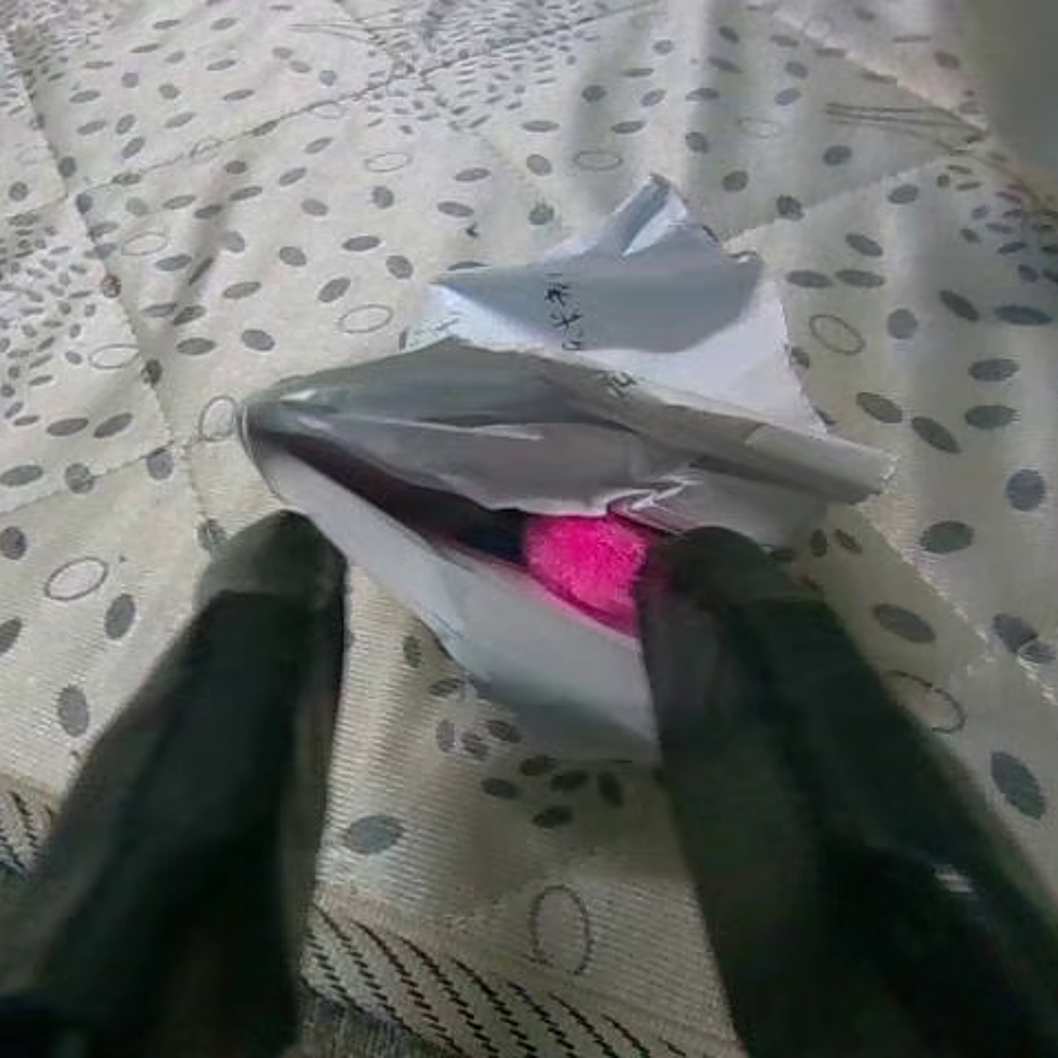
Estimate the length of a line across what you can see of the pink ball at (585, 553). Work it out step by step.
True size: about 1.2 cm
Edge pixels: (575, 602), (593, 518)
Size in the image = sqrt((593 - 575)^2 + (602 - 518)^2) = 86 px
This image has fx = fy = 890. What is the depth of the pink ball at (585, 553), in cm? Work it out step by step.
Depth = focal length * true size / size in the image = 890 * 1.2 / 86 = 12.4 cm
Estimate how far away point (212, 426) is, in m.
0.177
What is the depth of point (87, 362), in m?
0.193
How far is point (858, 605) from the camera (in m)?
0.137
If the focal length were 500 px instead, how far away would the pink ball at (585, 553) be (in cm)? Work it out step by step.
Depth = focal length * true size / size in the image = 500 * 1.2 / 86 = 7.0 cm
